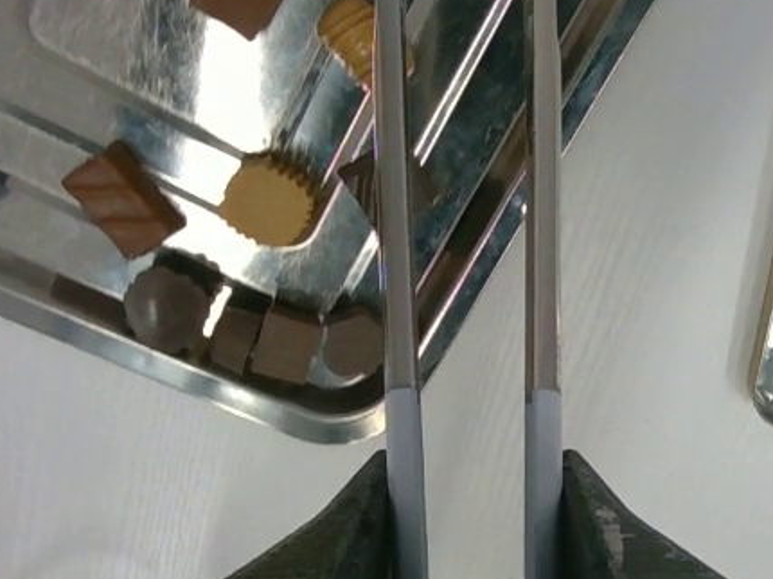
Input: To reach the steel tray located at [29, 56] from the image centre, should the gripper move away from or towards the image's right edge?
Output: Away from.
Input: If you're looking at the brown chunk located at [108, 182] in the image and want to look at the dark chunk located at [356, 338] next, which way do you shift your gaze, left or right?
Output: Right.
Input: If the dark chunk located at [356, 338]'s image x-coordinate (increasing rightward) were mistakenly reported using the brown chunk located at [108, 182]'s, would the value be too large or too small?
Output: Too small.
